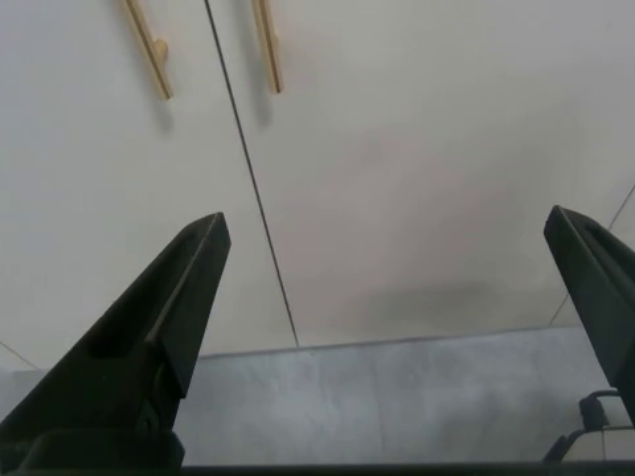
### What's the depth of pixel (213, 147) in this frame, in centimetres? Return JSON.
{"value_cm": 35.7}

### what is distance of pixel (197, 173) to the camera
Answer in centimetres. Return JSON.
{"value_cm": 38.0}

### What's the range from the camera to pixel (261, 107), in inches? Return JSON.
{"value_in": 12.9}

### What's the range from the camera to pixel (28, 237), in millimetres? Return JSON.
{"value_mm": 442}

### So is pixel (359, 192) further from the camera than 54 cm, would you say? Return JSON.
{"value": false}

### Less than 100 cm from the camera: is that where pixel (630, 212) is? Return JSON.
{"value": true}

